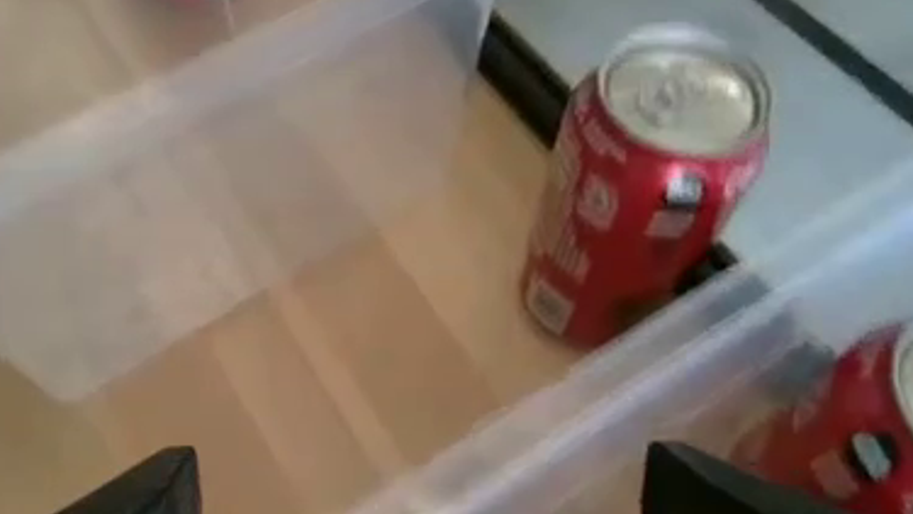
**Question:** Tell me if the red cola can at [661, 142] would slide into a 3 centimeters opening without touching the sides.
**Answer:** no

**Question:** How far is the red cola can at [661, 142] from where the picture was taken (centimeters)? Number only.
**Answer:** 24.3

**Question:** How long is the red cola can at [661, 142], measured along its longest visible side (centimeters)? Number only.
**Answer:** 12.5

